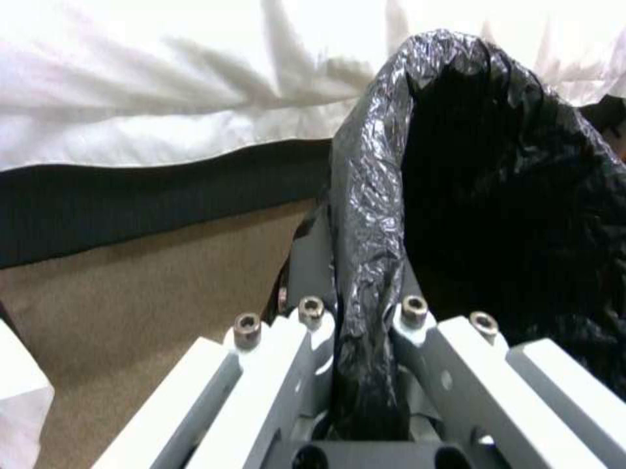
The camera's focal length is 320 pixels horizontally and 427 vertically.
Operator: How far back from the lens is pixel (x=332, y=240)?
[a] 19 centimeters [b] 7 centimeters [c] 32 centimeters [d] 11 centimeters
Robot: d
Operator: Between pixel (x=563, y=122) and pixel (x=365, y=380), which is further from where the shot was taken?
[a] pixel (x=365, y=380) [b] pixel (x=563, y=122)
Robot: b
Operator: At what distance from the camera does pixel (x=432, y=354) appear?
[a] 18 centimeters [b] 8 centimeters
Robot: b
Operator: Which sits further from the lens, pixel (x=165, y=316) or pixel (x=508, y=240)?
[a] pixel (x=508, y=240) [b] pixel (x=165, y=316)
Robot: b
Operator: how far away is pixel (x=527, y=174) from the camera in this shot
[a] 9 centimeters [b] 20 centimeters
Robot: b
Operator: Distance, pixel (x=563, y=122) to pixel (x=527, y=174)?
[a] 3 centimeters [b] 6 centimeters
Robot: a
